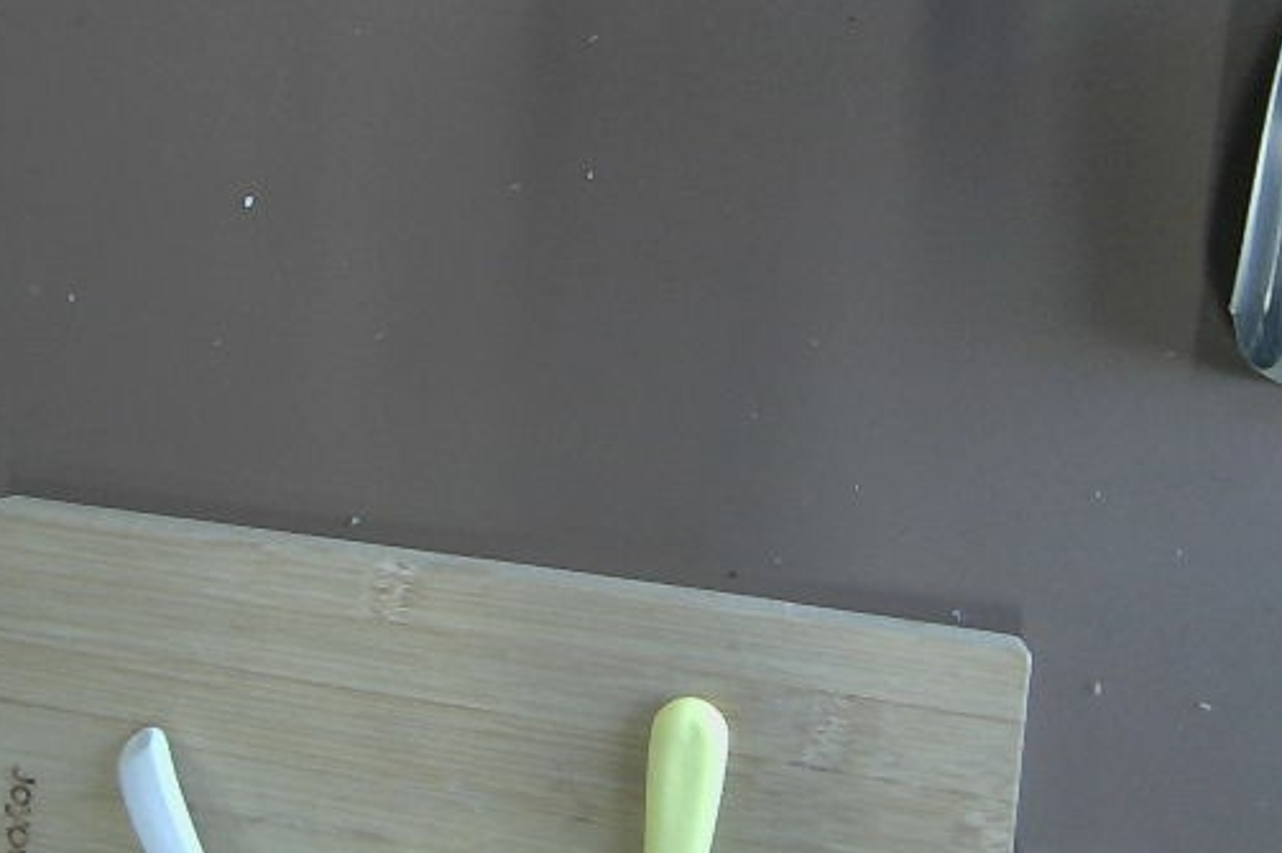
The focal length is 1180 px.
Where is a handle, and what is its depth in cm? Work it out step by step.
Location: (690, 729)
Edges: (648, 804), (716, 808)
Apparent span = √((716 - 648)² + (808 - 804)²) = 68 px
Real span ≈ 1.9 cm
Depth = focal length × real span / apparent span = 1180 × 1.9 / 68 = 33.0 cm
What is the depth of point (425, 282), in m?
0.38
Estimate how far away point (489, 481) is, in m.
0.37
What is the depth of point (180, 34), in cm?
39.3
